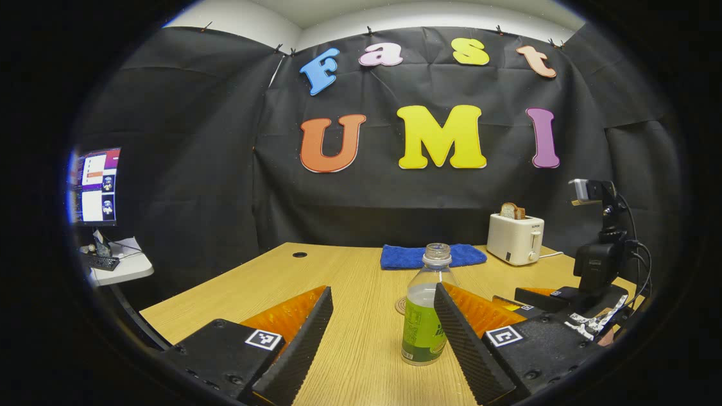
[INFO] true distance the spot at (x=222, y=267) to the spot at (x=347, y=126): 0.862 metres
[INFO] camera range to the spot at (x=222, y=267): 0.693 metres
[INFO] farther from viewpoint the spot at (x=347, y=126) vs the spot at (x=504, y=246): The spot at (x=347, y=126)
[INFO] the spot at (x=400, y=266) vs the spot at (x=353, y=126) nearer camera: The spot at (x=400, y=266)
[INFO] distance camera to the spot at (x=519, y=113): 0.605 metres
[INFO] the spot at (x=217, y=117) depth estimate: 0.696 metres
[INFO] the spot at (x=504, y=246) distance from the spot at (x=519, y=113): 0.654 metres
